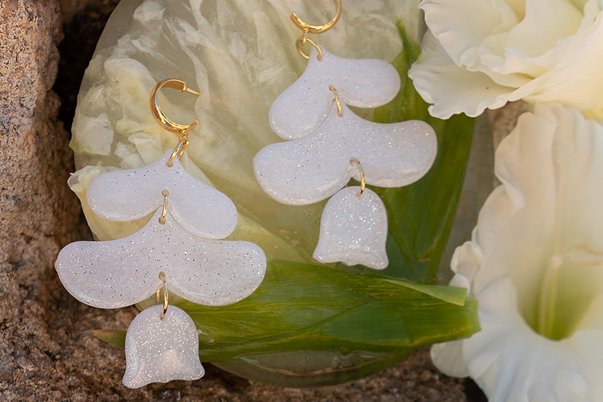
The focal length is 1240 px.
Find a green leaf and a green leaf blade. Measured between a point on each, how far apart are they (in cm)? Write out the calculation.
Green leaf: at (328, 314), depth ≈ 31.3 cm
Green leaf blade: at (430, 192), depth ≈ 33.4 cm
Offset in the image plane ≈ 4.2 cm
Depth offset = 33.4 - 31.3 = 2.1 cm
Distance = sqrt(offset in the image plane^2 + depth offset^2) = sqrt(4.2^2 + 2.1^2) = 4.7 cm
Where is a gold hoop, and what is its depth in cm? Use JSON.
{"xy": [315, 27], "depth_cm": 30.9}
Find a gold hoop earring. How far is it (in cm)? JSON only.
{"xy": [166, 246], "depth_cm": 29.7}
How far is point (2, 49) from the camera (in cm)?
29.6
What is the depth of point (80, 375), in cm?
32.6
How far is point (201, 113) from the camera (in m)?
0.31
